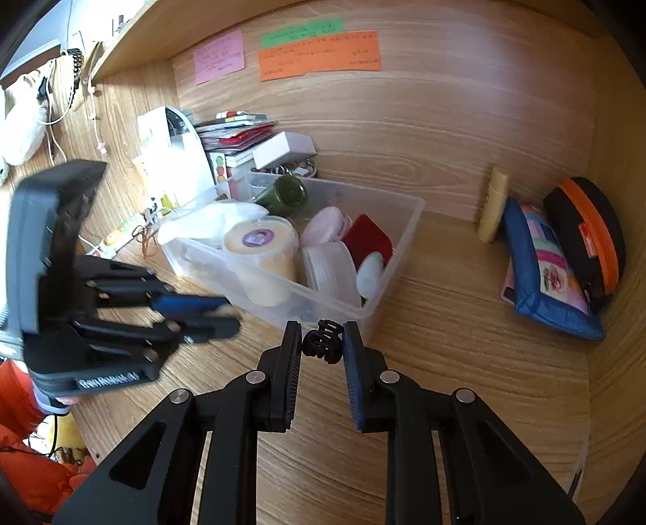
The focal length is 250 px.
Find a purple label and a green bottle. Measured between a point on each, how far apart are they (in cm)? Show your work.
Purple label: pixel (258, 238), depth ≈ 21.6 cm
Green bottle: pixel (285, 194), depth ≈ 23.8 cm
Difference across the image ≈ 5.0 cm
Depth difference = 23.8 - 21.6 = 2.2 cm
Distance = √(difference across the image² + depth difference²) = √(5.0² + 2.2²) = 5.5 cm
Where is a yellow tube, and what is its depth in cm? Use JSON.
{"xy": [493, 206], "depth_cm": 24.9}
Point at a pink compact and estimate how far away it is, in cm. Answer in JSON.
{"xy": [325, 222], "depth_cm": 23.5}
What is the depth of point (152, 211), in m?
0.46
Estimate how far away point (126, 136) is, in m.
0.35
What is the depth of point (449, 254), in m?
0.28
